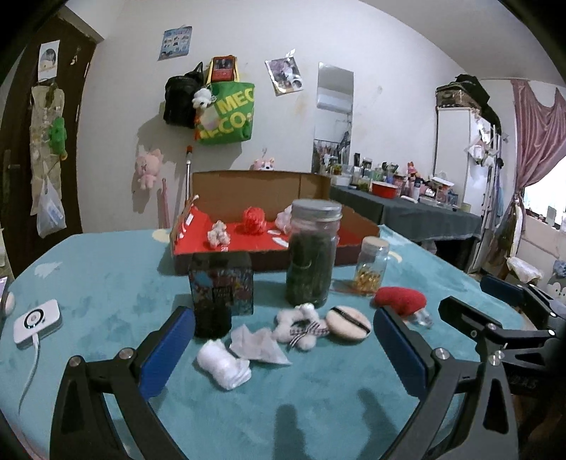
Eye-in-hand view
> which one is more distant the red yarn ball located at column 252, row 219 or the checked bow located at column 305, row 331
red yarn ball
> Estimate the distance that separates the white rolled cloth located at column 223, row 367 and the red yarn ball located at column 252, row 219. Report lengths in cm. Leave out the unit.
34.2
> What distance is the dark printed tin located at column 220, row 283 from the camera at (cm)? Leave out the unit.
21.4
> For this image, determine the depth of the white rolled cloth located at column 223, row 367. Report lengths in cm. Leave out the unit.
14.9
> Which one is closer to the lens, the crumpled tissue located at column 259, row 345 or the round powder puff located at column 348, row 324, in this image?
crumpled tissue
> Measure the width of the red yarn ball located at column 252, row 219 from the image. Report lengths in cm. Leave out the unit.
4.8
